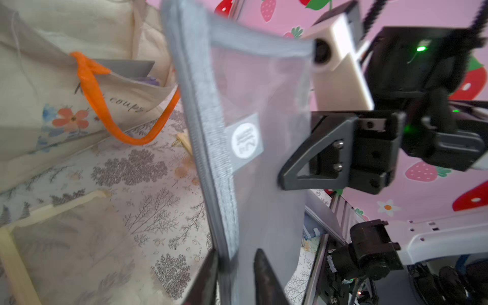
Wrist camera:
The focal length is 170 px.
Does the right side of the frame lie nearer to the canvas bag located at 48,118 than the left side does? No
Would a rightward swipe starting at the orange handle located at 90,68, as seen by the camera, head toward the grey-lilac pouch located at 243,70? Yes
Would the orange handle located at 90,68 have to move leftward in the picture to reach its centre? No
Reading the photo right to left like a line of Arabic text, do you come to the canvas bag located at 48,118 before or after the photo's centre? After
